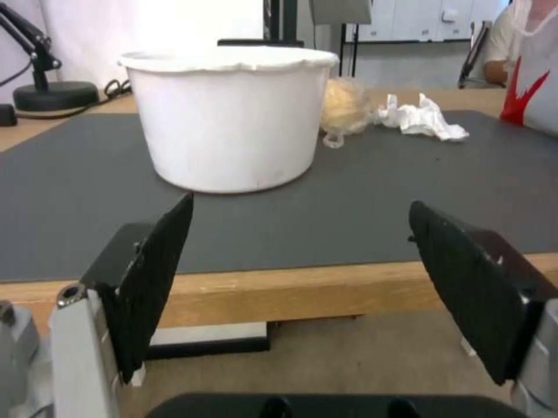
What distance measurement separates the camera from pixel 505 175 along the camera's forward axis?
0.329m

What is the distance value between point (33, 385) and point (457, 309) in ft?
0.425

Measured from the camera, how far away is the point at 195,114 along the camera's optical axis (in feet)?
0.787

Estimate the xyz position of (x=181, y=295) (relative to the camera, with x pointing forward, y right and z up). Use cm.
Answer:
(19.1, -6.6, -4.3)

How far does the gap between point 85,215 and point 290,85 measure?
0.202m

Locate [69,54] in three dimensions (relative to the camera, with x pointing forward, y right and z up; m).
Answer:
(0.728, -0.548, 0.307)

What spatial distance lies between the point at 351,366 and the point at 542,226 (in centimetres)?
93.7

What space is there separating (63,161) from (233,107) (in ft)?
0.831

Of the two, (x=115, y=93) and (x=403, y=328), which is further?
(x=403, y=328)

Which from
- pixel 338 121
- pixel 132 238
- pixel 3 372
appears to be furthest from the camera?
pixel 338 121

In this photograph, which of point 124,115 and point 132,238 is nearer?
point 132,238

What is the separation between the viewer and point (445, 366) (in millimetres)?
1086

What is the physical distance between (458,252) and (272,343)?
1.123 metres

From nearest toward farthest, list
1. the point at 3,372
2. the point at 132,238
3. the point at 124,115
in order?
the point at 3,372
the point at 132,238
the point at 124,115

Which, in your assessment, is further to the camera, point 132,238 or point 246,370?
point 246,370

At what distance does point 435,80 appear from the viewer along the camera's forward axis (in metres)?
2.949

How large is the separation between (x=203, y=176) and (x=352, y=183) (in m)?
0.156

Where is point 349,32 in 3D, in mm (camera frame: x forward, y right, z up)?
(2589, 649, 1230)

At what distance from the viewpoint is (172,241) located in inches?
4.30

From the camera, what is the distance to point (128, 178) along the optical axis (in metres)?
0.310

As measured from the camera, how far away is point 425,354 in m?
1.123

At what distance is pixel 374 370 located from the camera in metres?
1.069

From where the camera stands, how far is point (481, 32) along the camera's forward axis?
192.0 cm
